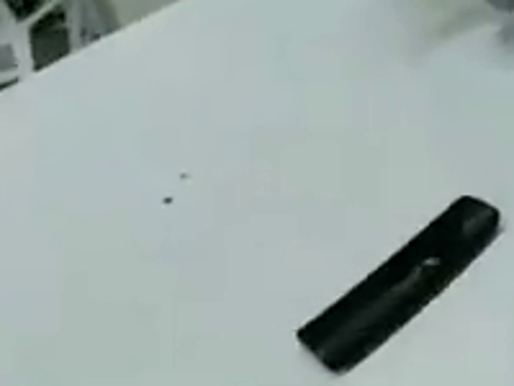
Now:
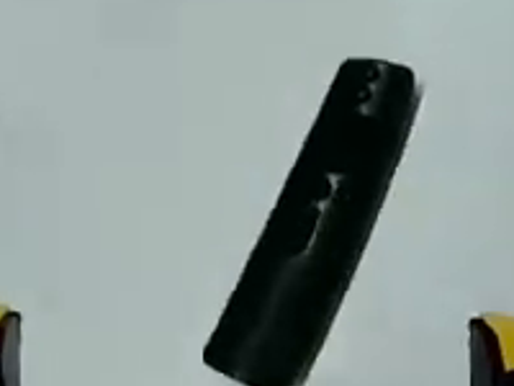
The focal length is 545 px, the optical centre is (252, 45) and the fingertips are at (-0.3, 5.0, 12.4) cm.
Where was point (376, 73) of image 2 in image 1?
[483, 208]
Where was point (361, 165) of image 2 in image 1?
[447, 257]
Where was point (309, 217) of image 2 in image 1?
[409, 271]
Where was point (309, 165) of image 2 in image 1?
[415, 248]
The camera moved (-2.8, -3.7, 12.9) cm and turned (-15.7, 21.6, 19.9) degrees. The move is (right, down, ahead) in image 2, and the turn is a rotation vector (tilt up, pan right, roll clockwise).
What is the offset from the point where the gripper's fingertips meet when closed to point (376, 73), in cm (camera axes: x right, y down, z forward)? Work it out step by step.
In image 1: (483, 208)
Lens distortion: too large to triangulate
Estimated depth ≈ 24.0 cm
Right of the camera ≈ 5.6 cm
Down from the camera ≈ 1.3 cm
Offset = (right, down, depth) - fingertips = (5.6, 1.3, 24.0) - (-0.3, 5.0, 12.4) = (5.9, -3.7, 11.6) cm
Between the fingers? no
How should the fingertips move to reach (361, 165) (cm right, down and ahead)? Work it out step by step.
In image 1: (447, 257)
Lens distortion: too large to triangulate
Estimated depth ≈ 21.9 cm
Right of the camera ≈ 4.5 cm
Down from the camera ≈ 5.0 cm
Offset = (right, down, depth) - fingertips = (4.5, 5.0, 21.9) - (-0.3, 5.0, 12.4) = (4.8, 0.0, 9.5) cm
Between the fingers? no
